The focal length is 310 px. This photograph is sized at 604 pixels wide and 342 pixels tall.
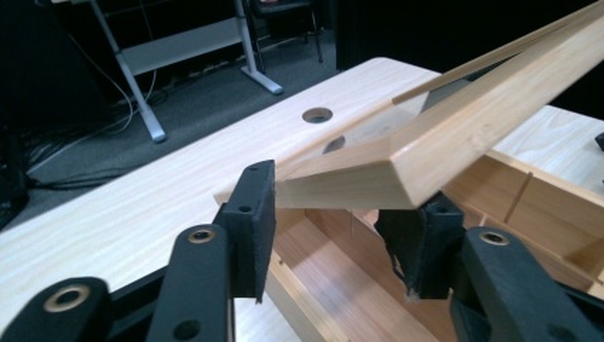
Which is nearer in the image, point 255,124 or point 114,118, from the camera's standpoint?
point 255,124

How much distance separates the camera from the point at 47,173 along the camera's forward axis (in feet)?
5.286

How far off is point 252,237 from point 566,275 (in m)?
0.229

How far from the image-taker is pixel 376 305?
0.857ft

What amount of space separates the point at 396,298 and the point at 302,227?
116 millimetres

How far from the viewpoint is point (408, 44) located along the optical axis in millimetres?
1325

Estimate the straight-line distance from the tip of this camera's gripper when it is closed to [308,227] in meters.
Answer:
0.223

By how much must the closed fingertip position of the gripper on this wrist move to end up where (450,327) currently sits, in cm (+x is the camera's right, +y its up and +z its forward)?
(9.6, -10.3, 10.4)

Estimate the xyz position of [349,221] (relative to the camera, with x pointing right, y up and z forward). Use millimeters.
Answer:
(41, -43, 265)

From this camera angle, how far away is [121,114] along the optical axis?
2025mm

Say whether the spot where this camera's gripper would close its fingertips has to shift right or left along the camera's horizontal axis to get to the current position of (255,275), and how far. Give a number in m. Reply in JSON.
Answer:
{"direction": "left", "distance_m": 0.021}

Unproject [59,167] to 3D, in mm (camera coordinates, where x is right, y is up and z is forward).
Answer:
(-1300, 21, 1639)

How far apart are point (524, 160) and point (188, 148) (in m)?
0.460

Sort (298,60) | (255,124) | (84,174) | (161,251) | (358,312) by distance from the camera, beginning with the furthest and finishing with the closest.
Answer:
(298,60) > (84,174) > (255,124) > (161,251) > (358,312)

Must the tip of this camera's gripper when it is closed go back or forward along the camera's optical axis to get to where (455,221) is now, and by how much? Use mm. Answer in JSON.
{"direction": "back", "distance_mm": 38}

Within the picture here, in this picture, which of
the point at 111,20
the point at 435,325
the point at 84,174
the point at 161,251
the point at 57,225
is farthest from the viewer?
the point at 111,20

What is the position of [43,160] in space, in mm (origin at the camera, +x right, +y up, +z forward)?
(-1444, 62, 1711)

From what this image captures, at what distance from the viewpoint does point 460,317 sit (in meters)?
0.068

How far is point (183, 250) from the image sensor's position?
65 mm

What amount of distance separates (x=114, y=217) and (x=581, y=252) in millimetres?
477

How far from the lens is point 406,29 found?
4.278 feet

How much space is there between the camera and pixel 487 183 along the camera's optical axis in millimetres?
293

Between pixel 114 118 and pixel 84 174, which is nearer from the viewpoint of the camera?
pixel 84 174

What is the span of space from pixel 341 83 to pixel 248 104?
145.8 cm

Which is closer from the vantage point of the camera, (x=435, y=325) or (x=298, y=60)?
(x=435, y=325)

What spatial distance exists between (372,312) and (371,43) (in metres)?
1.507

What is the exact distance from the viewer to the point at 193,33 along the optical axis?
1.943m
